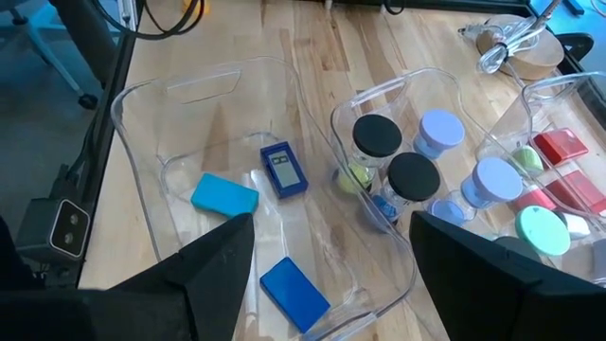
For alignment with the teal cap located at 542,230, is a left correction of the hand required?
No.
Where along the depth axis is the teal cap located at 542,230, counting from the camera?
Roughly 10.2 in.
